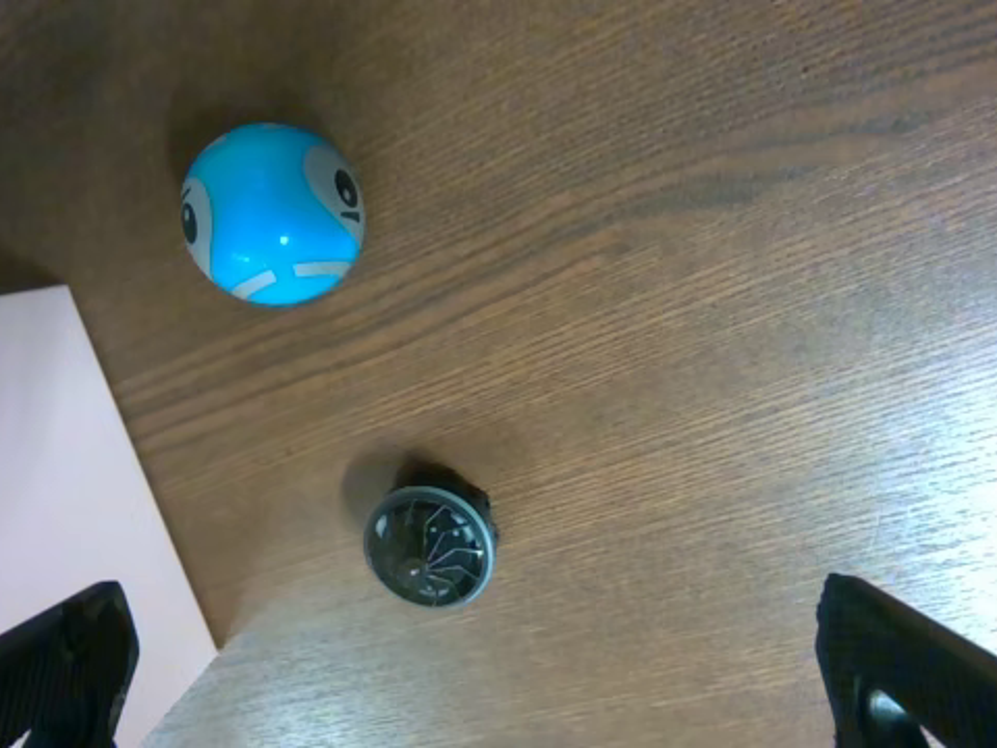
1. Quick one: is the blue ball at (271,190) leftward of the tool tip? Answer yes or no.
Yes
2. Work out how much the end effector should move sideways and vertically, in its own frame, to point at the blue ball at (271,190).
Left by 2.3 in, up by 1.4 in
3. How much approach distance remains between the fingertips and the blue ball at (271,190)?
5.4 in
